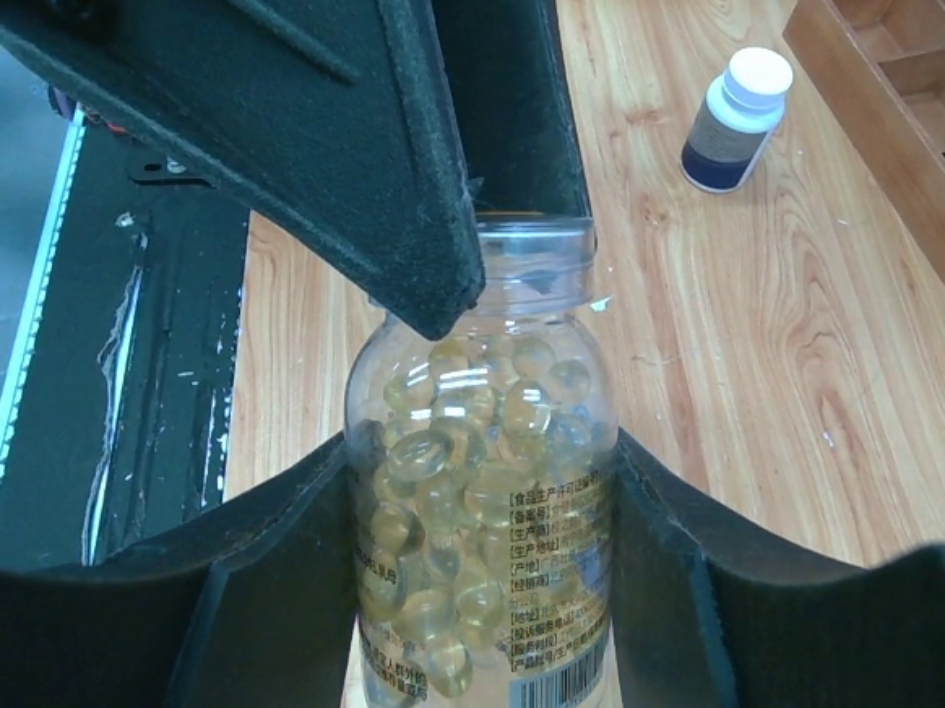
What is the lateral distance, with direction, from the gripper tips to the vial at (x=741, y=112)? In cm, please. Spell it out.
right: fifteen centimetres

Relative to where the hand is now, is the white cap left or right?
right

